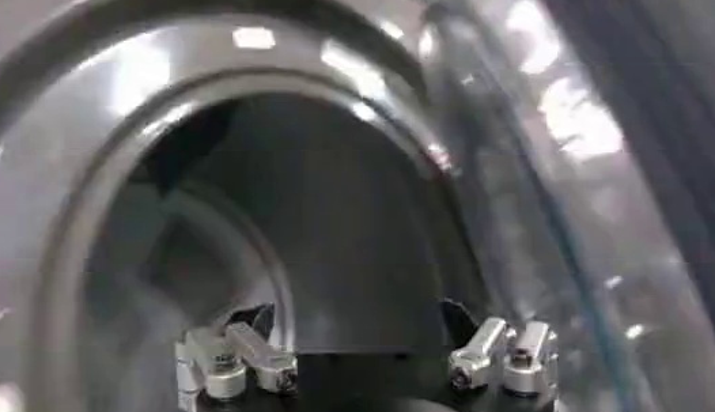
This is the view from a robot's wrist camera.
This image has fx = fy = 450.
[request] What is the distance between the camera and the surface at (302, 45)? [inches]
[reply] 16.5 in.
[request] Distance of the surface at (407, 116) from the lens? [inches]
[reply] 19.0 in.
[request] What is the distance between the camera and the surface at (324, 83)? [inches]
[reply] 17.1 in.
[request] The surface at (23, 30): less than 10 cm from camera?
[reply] No.
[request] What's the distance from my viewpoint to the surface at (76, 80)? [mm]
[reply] 292 mm.
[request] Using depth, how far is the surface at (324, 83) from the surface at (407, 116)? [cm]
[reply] 10.0 cm.
